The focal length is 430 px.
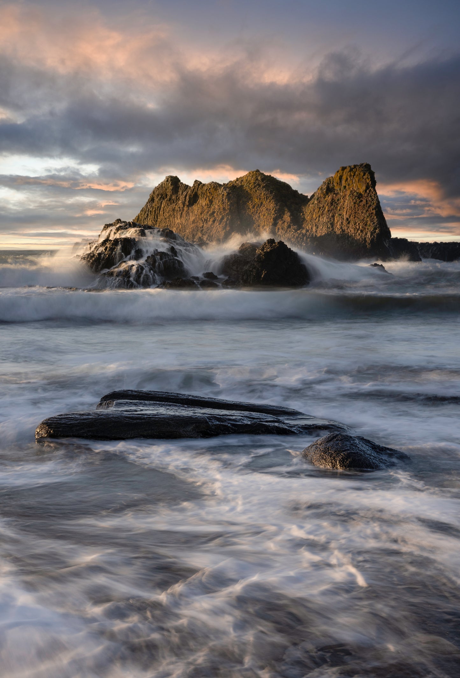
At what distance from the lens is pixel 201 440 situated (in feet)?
14.5

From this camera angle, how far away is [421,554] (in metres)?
2.44

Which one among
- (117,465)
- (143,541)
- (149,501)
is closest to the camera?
(143,541)

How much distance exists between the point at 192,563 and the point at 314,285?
90.9ft

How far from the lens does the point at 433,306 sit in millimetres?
21094

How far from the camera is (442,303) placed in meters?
21.6

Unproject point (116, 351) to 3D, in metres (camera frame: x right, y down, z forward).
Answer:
(-2.77, 0.32, 10.57)

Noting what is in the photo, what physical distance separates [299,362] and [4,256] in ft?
177

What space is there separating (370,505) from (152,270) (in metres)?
26.0

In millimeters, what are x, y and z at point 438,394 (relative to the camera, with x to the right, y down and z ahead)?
(3057, 814, 6320)

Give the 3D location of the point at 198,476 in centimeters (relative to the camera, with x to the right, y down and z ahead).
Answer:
(-26, 115, 361)

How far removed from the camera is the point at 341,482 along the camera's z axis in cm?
340

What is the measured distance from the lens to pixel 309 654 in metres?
1.72

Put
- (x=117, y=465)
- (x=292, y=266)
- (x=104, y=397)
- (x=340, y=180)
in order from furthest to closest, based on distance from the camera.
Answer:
1. (x=340, y=180)
2. (x=292, y=266)
3. (x=104, y=397)
4. (x=117, y=465)

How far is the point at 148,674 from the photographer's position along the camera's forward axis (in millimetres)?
1619

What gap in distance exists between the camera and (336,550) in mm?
2465

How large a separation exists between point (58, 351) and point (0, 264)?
24.7 metres

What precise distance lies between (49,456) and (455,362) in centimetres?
767

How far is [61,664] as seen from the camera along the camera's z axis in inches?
64.0

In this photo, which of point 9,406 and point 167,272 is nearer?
point 9,406

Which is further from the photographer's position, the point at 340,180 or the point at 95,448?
the point at 340,180

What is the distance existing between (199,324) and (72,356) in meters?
7.79

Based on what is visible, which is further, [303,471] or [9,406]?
[9,406]
